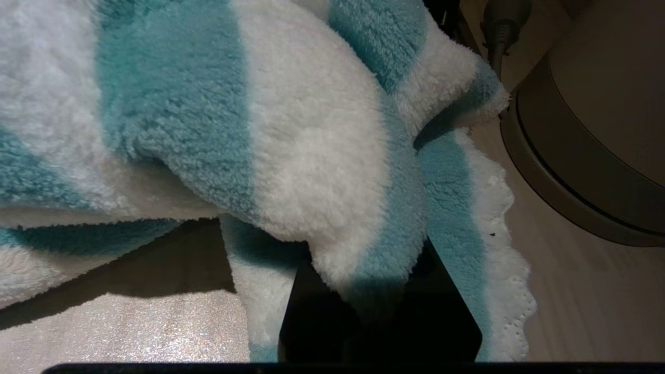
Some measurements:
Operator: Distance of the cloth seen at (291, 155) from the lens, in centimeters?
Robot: About 7.6 centimeters.
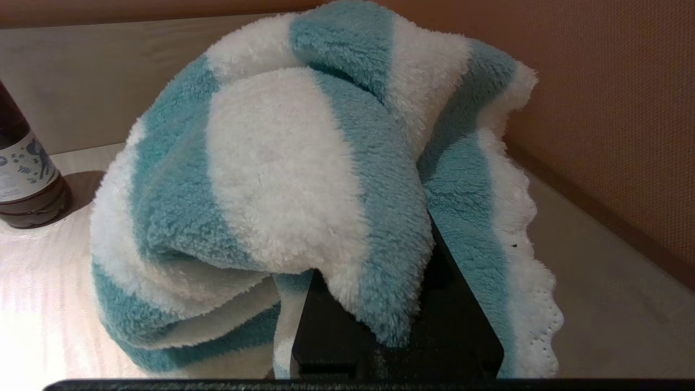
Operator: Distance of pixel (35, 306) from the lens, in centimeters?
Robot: About 29.5 centimeters.
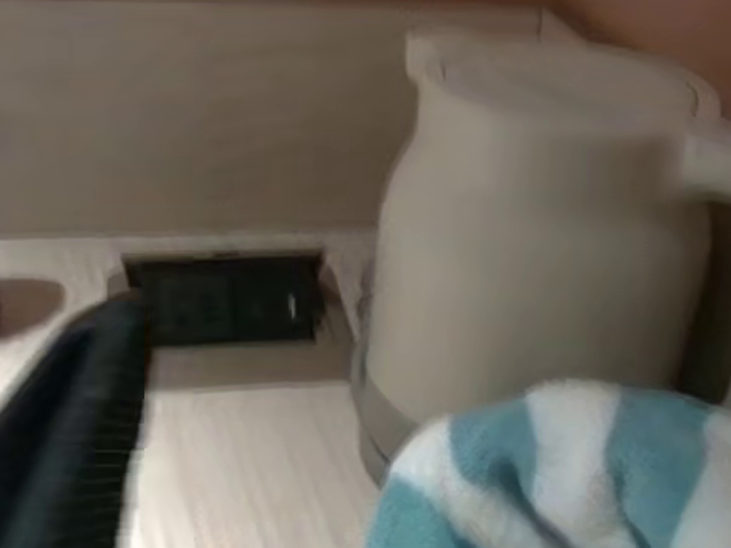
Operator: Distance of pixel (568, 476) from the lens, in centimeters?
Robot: About 29.5 centimeters.
